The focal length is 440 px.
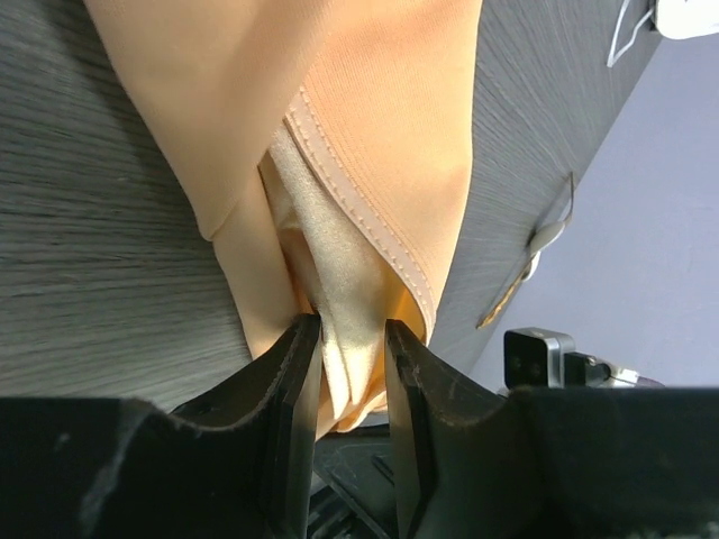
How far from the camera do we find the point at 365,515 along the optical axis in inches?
8.51

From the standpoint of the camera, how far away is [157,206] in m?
0.106

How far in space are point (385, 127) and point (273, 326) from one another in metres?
0.073

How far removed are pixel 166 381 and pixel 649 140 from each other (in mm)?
624

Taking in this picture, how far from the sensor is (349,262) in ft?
0.434

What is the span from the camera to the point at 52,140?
8.1cm

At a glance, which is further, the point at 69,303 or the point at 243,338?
the point at 243,338

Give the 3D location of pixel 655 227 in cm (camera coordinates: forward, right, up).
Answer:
(55.1, 37.2, 5.6)

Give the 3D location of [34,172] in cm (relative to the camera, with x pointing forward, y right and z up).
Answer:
(8.2, -6.1, 1.9)

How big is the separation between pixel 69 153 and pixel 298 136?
4.9cm

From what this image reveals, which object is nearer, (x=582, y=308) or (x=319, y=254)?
(x=319, y=254)

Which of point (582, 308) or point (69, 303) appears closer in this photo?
point (69, 303)

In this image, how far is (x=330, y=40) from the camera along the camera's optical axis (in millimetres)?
108

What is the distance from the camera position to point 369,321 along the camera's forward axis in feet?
0.487

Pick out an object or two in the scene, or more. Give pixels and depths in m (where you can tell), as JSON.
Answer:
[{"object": "spoon", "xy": [546, 236], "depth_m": 0.466}, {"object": "hat", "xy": [691, 14]}, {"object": "fork", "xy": [506, 298], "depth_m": 0.509}, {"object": "napkin", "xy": [371, 135], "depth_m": 0.124}]

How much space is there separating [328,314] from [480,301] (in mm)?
327

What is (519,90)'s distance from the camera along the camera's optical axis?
249 mm

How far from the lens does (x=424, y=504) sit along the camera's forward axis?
6.9cm
